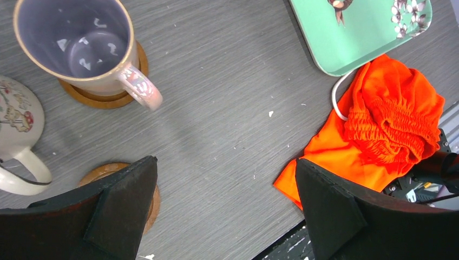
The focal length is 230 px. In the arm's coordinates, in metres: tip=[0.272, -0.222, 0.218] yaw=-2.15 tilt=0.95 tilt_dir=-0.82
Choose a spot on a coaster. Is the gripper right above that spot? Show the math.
Coaster: pixel (100, 102)
Spot straight below the gripper: (184, 148)
Offset right in the picture: about -0.109 m
Offset up in the picture: about 0.060 m
Picture right, in the arm's axes = (cos(yaw), sin(yaw)) = (cos(-2.15), sin(-2.15)) = (-0.547, -0.837)
Picture up, in the arm's axes = (-sin(yaw), cos(yaw)) = (0.837, -0.547)
Move = offset right * picture right + offset up * picture up = -0.109 * (-0.547, -0.837) + 0.060 * (0.837, -0.547) = (0.110, 0.058) m
Goal = tip + move = (0.272, -0.222) + (0.110, 0.058) = (0.382, -0.164) m
Length of the move = sqrt(0.110^2 + 0.058^2) = 0.124 m
Lined up (within 0.02 m)? 0.124 >= 0.02, so no
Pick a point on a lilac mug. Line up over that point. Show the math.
Lilac mug: pixel (73, 32)
Spot straight below the gripper: (184, 148)
Offset right in the picture: about -0.134 m
Offset up in the picture: about 0.137 m
Picture right, in the arm's axes = (cos(yaw), sin(yaw)) = (cos(-2.15), sin(-2.15)) = (-0.547, -0.837)
Picture up, in the arm's axes = (-sin(yaw), cos(yaw)) = (0.837, -0.547)
Move = offset right * picture right + offset up * picture up = -0.134 * (-0.547, -0.837) + 0.137 * (0.837, -0.547) = (0.188, 0.037) m
Goal = tip + move = (0.272, -0.222) + (0.188, 0.037) = (0.460, -0.185) m
Length of the move = sqrt(0.188^2 + 0.037^2) = 0.192 m
Lined up before the move (within 0.02 m)? 0.192 >= 0.02, so no
